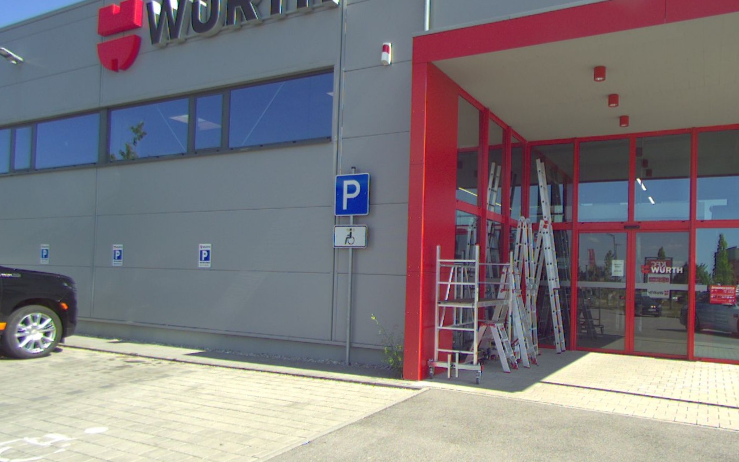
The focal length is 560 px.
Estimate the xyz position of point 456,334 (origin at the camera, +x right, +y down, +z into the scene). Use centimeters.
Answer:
(146, 166, 911)

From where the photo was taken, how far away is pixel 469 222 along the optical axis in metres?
9.95

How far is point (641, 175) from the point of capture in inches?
561

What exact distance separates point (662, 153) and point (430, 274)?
7613 mm

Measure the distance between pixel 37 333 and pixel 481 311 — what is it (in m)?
7.33

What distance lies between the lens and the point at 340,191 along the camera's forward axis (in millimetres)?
8579

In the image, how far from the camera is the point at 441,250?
7.87m

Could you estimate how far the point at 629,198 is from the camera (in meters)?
10.1

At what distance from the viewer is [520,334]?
8720 millimetres

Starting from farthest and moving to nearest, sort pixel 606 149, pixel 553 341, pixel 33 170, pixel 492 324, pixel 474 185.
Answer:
pixel 33 170, pixel 606 149, pixel 553 341, pixel 474 185, pixel 492 324

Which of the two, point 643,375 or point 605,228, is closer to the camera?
point 643,375

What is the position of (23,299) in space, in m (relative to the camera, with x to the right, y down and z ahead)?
(-5.63, 1.09, 9.63)

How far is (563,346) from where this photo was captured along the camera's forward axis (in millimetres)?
10256

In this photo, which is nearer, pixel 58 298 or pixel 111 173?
pixel 58 298

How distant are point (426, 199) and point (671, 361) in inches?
194

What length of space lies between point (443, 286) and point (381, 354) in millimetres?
1284

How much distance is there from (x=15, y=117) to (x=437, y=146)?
10.8 metres

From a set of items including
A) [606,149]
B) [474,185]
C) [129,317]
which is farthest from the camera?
[606,149]

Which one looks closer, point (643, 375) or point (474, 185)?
point (643, 375)

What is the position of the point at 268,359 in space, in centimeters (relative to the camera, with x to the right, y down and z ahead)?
(-151, 190, 863)

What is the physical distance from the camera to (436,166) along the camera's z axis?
7.64 metres

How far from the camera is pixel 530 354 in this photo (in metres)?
8.68

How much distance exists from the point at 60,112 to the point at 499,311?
10.3 meters
